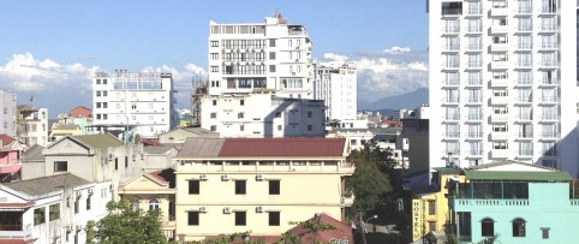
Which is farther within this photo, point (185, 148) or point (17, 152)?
point (17, 152)

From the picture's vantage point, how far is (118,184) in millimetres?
47495

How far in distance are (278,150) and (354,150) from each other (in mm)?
28660

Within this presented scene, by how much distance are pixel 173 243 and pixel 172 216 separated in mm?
13608

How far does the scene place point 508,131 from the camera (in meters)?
69.0

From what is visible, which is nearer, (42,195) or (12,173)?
(42,195)

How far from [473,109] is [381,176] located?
16.1 metres

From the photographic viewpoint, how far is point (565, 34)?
67086 mm

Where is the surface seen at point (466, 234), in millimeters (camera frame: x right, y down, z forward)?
(7613, 4850, 36173)

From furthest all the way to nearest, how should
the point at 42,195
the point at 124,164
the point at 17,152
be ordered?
the point at 17,152 → the point at 124,164 → the point at 42,195

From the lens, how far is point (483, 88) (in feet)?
226

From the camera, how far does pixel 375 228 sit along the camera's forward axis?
57567 millimetres

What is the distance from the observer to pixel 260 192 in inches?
1695

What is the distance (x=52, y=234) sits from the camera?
38825 mm

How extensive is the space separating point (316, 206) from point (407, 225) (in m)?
15.6

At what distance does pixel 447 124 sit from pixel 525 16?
10.8 metres

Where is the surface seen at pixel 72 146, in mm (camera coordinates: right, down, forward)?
(-11332, 1253, 44187)

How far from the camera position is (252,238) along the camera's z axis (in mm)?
40499

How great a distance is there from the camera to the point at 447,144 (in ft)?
228

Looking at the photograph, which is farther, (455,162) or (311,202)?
(455,162)

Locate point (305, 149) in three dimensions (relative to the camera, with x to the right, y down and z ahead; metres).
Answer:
(0.84, 1.42, 43.41)

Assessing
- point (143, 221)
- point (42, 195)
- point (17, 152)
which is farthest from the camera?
point (17, 152)

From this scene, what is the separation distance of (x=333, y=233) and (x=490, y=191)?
7077 millimetres
